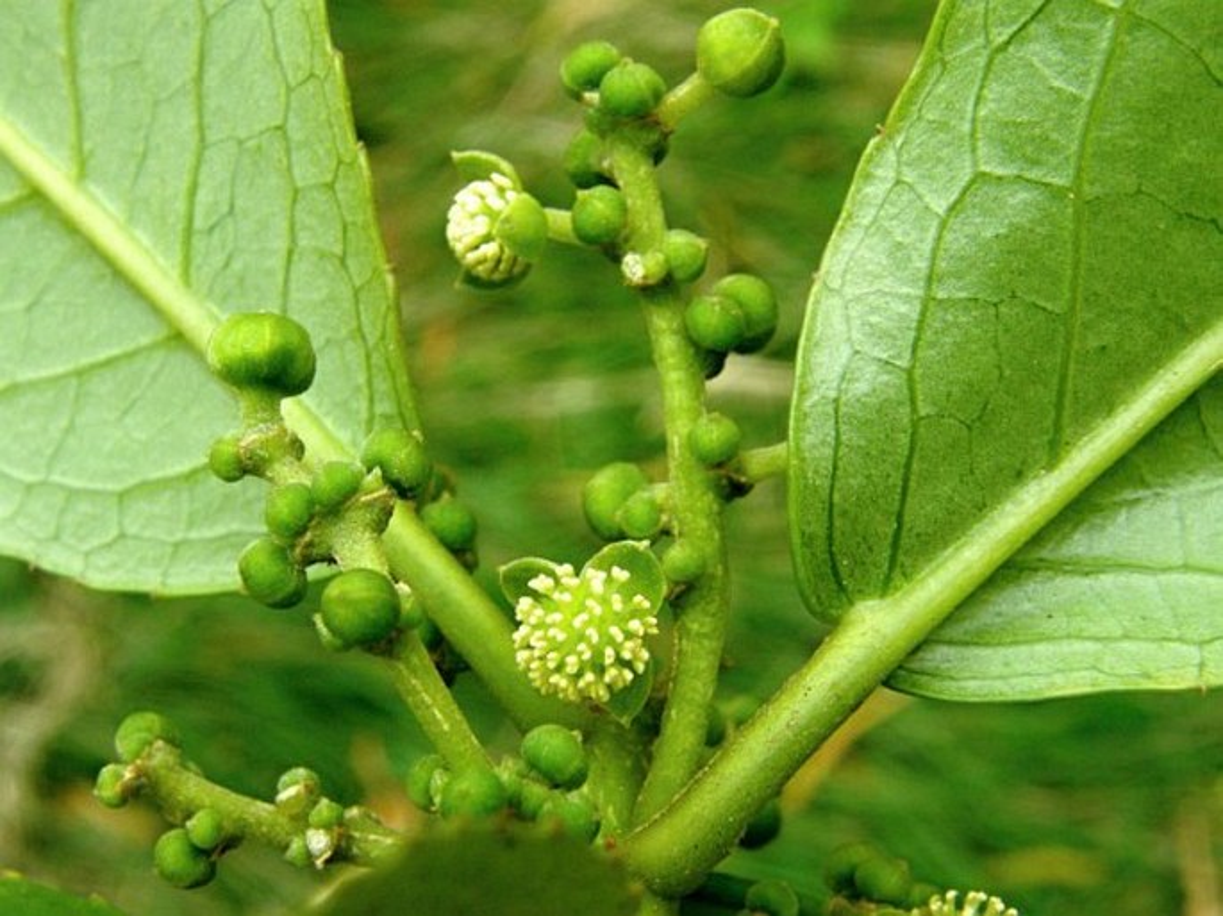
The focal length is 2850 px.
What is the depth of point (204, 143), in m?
0.137
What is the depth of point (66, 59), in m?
0.139
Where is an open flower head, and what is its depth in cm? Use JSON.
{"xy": [586, 622], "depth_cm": 11.4}
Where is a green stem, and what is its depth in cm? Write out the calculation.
Pixel: (681, 502)
Endpoints: (648, 154), (686, 781)
Size in the image = sqrt((686 - 648)**2 + (781 - 154)**2) = 628 px
True size ~ 2.6 cm
Depth = focal length * true size / size in the image = 2850 * 2.6 / 628 = 11.8 cm
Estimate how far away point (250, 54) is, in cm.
13.5
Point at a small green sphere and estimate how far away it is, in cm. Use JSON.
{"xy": [263, 352], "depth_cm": 11.2}
